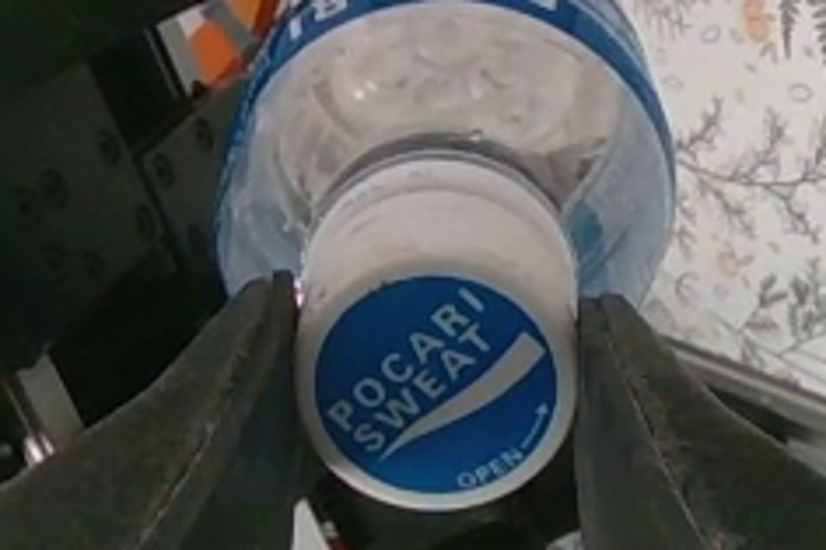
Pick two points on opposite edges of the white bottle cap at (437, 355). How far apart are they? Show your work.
Real size: about 3.7 cm
Edges: (437, 155), (437, 509)
Size in the image = 509 - 155 = 354 px
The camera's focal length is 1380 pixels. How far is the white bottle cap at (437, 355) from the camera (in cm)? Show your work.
Depth = focal length * real size / size in the image = 1380 * 3.7 / 354 = 14.4 cm
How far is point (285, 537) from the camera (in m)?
0.13
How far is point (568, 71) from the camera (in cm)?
17.2
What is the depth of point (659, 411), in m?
0.10
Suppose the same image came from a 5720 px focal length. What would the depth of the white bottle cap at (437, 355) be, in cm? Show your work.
Depth = focal length * real size / size in the image = 5720 * 3.7 / 354 = 59.8 cm
